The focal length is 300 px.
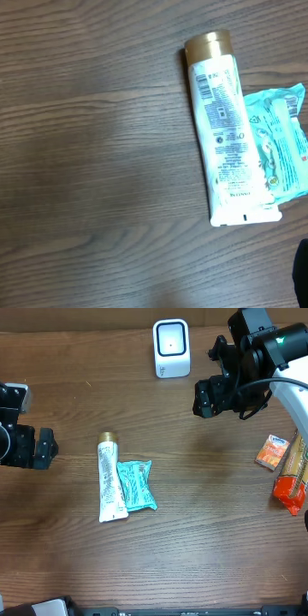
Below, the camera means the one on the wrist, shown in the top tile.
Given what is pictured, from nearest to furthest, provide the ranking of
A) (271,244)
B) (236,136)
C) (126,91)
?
(236,136) < (126,91) < (271,244)

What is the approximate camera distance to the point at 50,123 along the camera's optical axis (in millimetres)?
330

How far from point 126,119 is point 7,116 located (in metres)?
0.136

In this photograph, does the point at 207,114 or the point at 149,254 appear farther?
the point at 149,254

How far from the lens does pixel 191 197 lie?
1.162ft

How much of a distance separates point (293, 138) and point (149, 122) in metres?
0.158

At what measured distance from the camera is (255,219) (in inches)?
13.25

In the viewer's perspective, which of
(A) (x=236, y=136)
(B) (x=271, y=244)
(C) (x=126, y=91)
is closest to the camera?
(A) (x=236, y=136)

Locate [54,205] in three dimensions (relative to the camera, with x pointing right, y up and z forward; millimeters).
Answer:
(-117, -60, 339)

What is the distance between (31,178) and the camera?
334 millimetres

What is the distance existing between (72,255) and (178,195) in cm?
14.6

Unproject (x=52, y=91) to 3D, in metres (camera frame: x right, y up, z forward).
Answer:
(-0.115, 0.072, 0.327)

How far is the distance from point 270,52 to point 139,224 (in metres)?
0.252

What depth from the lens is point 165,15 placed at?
0.332 m

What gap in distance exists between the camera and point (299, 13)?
0.347 meters

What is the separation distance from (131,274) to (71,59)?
26.2 cm

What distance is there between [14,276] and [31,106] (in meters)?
0.205

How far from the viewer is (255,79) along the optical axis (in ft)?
1.144

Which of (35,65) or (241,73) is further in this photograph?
(241,73)

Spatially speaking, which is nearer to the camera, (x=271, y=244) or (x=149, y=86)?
(x=149, y=86)

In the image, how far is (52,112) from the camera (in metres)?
0.329

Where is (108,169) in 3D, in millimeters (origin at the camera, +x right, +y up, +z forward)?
(-54, -19, 342)

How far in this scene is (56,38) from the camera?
323 mm
